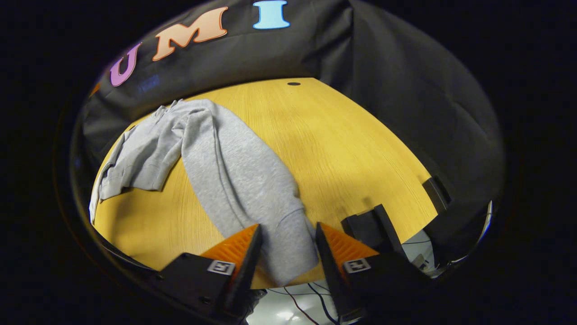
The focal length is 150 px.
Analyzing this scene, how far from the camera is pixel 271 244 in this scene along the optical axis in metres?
0.131

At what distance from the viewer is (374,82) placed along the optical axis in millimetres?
507

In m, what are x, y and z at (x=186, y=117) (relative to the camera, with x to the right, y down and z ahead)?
(-0.222, -0.120, 0.238)

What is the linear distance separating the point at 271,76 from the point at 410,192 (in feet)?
2.374

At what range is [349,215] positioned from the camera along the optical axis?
0.157 m

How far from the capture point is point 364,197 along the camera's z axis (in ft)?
0.563

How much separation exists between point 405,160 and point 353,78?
2.207 feet

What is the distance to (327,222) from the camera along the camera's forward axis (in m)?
0.153

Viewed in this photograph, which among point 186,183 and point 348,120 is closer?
point 186,183

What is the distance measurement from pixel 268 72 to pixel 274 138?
1.764 feet

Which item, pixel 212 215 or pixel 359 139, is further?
pixel 359 139

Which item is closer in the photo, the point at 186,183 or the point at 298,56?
the point at 186,183

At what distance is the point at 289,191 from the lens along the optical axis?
16.7cm

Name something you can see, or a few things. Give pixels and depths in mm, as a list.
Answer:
- table [342,135]: 260 mm

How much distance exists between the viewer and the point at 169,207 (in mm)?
157

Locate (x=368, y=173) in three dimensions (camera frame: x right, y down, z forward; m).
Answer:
(0.123, 0.013, 0.198)

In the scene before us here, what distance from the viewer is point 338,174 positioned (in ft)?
0.650
